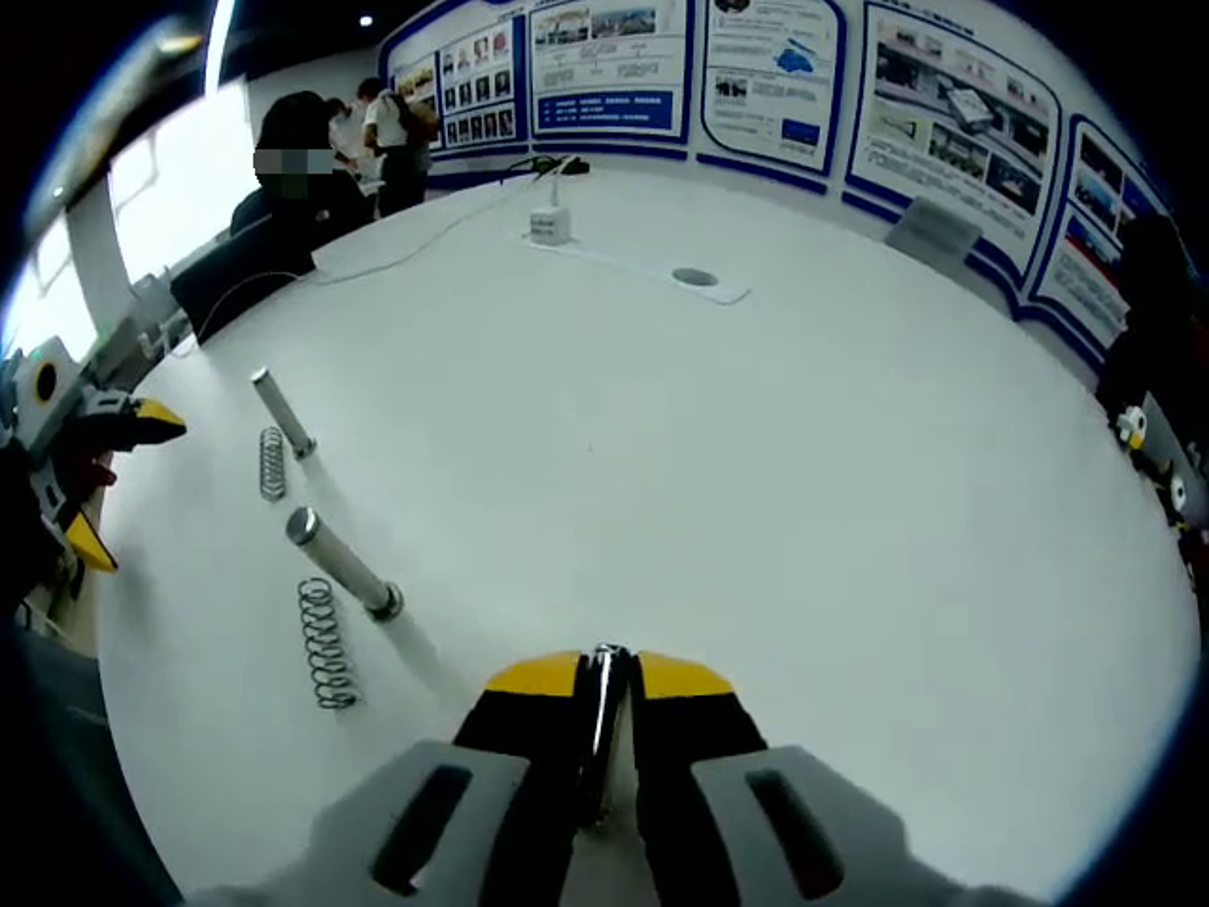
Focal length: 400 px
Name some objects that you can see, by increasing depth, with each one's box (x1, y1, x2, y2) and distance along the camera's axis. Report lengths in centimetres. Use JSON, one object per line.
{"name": "metal spring", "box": [298, 578, 359, 709], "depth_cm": 10.7}
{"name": "white power adapter", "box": [529, 166, 570, 246], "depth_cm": 34.7}

